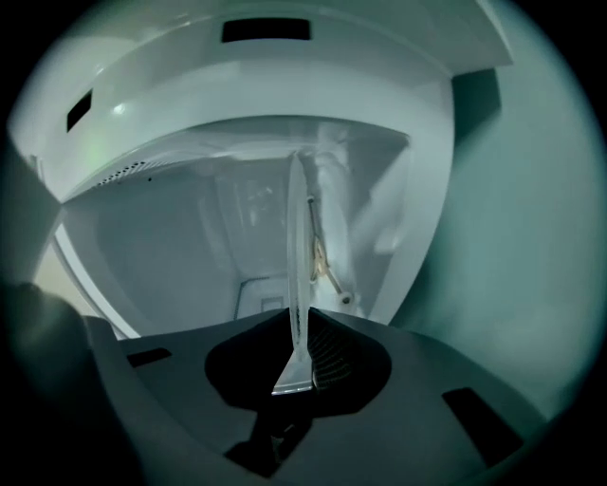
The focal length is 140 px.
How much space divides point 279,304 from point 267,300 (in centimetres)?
3.0

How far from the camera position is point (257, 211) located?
11.33 inches

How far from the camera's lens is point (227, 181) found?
228mm

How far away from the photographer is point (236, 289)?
1.027 feet

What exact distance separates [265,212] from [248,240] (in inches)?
3.06

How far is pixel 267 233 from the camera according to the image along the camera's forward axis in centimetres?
31.7

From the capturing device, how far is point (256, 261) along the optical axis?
34.6cm

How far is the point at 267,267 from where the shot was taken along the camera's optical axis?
0.36m

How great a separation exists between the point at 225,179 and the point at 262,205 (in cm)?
8.7

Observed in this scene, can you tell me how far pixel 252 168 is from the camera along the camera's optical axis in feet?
0.74

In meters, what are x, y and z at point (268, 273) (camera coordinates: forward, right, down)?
(0.369, -0.091, 0.089)

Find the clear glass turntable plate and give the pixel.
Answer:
[297, 246]

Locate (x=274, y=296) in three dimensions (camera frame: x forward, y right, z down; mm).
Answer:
(336, -70, 138)

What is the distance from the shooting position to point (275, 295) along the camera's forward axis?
0.34m
